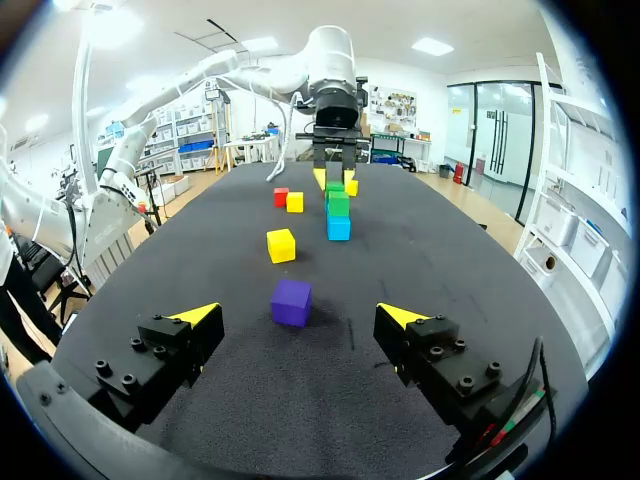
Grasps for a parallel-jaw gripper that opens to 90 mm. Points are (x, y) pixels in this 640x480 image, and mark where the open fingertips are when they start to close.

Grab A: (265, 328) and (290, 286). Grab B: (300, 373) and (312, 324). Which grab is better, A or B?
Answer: A

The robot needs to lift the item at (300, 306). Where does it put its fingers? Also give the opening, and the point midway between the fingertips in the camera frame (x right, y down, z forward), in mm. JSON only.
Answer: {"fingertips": [[267, 304], [320, 314]], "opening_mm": 52, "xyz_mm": [-12, 72, 188]}

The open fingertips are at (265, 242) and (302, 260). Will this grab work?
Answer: Yes

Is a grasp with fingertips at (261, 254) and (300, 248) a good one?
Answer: Yes

